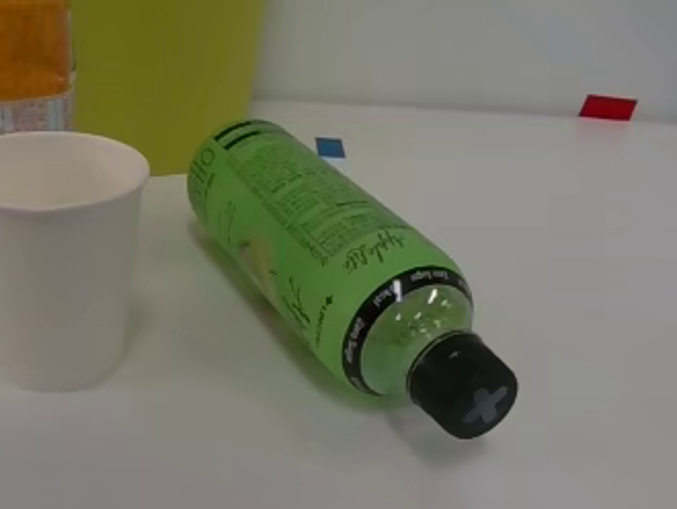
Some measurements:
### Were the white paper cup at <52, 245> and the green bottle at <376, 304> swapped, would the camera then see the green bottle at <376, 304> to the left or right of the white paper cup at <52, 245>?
Left

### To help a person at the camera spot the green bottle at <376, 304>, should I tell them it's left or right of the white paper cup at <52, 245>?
Right

